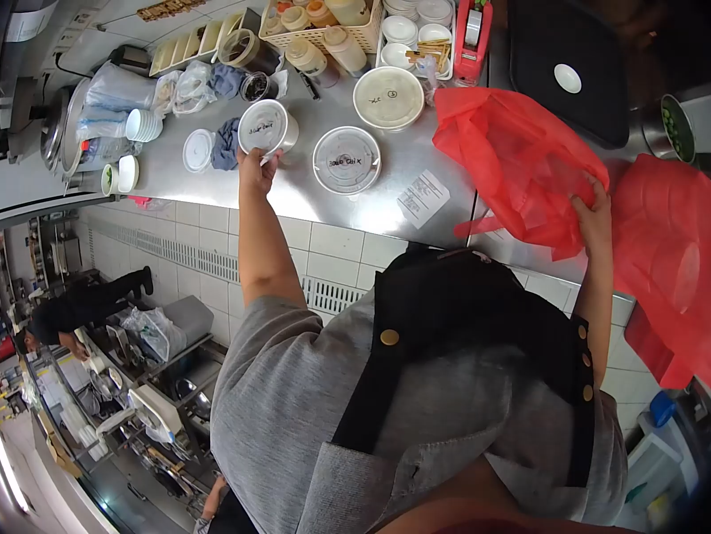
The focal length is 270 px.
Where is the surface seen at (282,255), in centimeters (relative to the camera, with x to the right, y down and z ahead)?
(-12.1, -2.0, 44.5)

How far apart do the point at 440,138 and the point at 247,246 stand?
1.286ft

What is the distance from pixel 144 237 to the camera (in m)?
1.992

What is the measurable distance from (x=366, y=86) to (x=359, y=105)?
4.5cm

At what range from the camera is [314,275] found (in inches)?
61.86

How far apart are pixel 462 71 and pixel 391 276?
1.509 feet

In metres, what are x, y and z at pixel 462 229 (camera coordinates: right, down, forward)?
(0.229, -0.079, 0.551)

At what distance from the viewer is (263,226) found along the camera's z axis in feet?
1.490

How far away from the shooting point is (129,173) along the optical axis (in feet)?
2.463

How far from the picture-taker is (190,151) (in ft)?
2.207

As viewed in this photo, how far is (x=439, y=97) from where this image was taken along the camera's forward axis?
1.344 feet

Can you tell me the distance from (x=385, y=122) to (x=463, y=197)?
0.729 ft

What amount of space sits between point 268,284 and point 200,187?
56.0 cm

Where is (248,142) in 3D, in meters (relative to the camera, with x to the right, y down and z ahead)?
(-0.239, -0.283, 0.541)

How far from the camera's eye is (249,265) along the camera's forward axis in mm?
402

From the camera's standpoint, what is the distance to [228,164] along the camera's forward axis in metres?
0.626

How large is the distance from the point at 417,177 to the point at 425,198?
0.156ft

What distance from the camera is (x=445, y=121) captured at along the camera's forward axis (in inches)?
16.05
